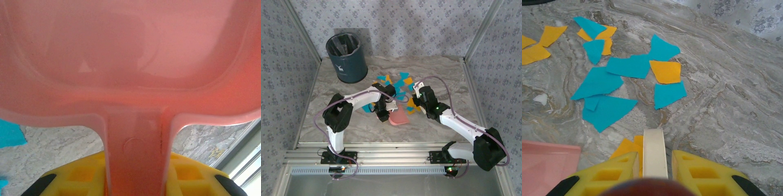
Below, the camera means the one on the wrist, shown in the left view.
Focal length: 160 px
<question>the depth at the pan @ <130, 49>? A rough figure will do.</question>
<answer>Estimated at 85 mm.</answer>
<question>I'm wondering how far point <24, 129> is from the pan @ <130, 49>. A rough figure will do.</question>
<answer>Close to 94 mm.</answer>
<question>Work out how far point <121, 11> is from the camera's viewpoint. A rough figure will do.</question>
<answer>The camera is 79 mm from point <121, 11>.</answer>
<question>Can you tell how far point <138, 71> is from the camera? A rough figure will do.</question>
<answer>Estimated at 88 mm.</answer>
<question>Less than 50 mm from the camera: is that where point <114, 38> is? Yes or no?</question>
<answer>no</answer>
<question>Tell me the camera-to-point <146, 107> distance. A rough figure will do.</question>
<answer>Depth: 63 mm.</answer>
